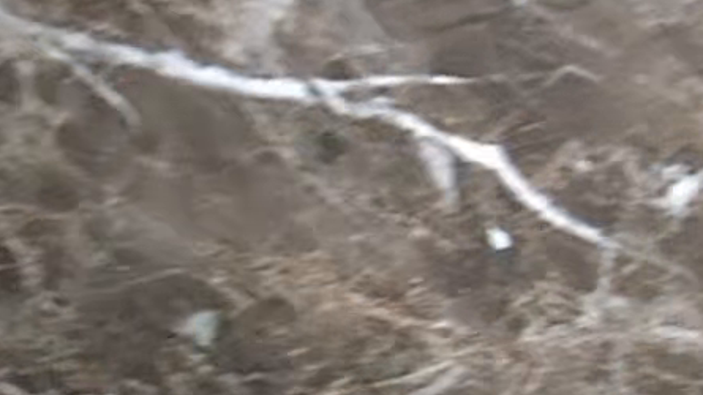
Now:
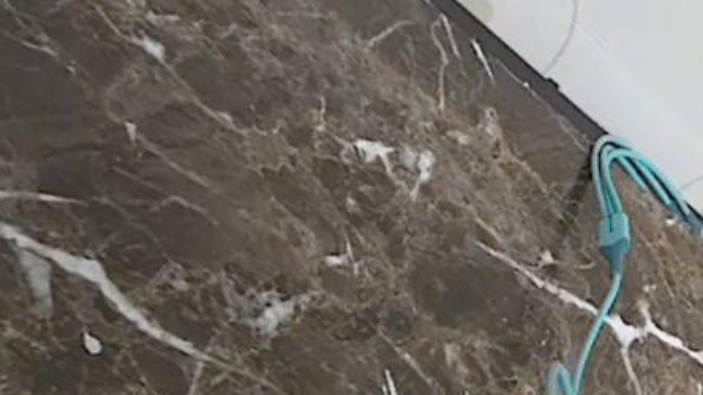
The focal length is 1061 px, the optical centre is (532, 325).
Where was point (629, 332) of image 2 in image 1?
out of view
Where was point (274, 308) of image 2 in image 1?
[681, 185]
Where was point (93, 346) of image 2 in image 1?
[500, 241]
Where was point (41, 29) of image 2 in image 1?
out of view
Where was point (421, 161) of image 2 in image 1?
out of view
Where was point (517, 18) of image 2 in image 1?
out of view
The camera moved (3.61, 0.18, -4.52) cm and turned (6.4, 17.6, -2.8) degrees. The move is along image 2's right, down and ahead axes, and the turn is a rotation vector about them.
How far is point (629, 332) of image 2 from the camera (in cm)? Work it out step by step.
In image 1: out of view, so can't triangulate
Depth ~ 53.0 cm
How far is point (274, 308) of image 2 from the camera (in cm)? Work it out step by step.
In image 1: (681, 185)
Lens distortion: small, but non-square pixels can throw off triangulation
Depth ~ 36.9 cm
